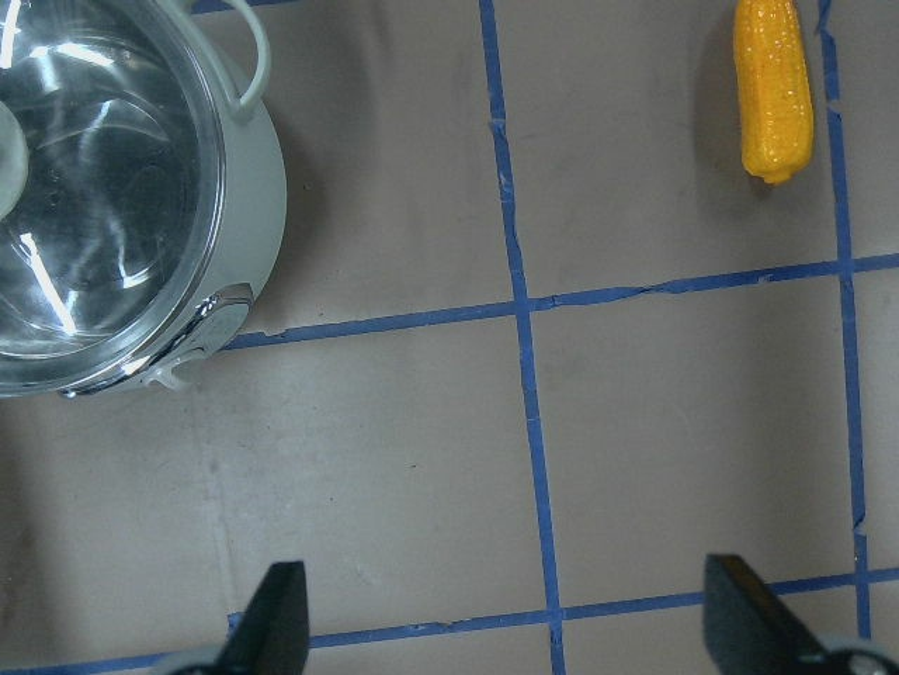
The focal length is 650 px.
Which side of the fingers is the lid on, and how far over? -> Left: 23.6 cm.
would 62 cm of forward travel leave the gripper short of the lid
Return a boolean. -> False
